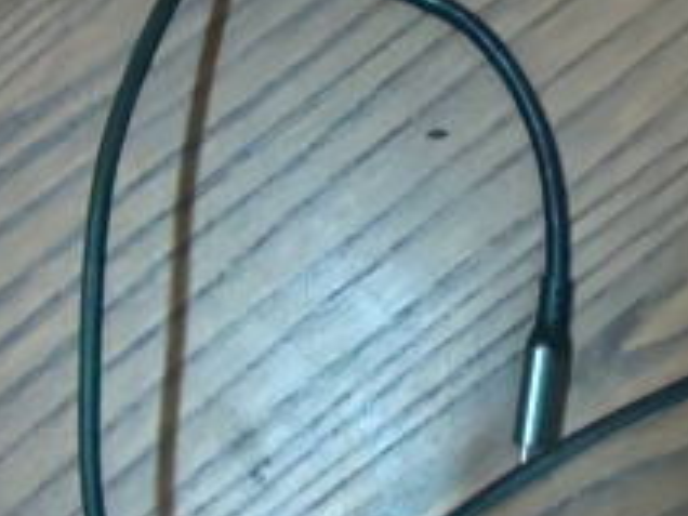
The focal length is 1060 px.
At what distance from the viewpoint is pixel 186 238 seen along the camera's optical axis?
0.791ft

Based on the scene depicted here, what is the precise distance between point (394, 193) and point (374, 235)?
1.0 centimetres

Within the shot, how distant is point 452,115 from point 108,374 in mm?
95

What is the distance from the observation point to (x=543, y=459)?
0.725 ft

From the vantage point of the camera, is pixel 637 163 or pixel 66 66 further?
pixel 66 66

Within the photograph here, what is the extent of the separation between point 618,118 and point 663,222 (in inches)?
0.98

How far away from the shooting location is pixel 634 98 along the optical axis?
8.90 inches

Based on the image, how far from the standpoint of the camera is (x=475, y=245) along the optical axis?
229 mm

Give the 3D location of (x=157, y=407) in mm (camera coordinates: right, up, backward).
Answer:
(-40, -33, -238)

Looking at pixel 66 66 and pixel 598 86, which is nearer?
pixel 598 86

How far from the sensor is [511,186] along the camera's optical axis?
22.9 cm

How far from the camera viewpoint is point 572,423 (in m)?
0.221

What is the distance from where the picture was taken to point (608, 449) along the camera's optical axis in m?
0.219

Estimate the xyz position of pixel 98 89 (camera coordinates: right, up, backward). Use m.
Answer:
(-0.053, 0.038, -0.248)

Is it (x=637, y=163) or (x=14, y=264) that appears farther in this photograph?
(x=14, y=264)

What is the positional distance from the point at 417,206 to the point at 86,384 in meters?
0.082

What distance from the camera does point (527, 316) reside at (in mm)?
226

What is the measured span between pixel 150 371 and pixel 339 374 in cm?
4.2

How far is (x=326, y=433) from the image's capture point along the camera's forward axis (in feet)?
0.757

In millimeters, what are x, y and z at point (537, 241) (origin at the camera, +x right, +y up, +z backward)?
(43, 3, -227)

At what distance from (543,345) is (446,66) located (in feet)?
0.215
